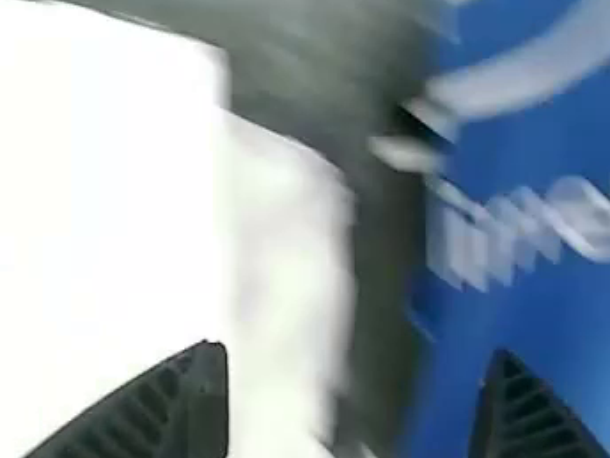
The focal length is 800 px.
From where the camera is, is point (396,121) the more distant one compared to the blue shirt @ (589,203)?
Yes

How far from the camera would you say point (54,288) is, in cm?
Roughly 19.5 cm

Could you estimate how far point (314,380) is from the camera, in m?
Roughly 0.198 m

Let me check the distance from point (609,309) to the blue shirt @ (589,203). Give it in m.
Roughly 0.024 m

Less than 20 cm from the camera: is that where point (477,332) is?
Yes

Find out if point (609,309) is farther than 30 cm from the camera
No

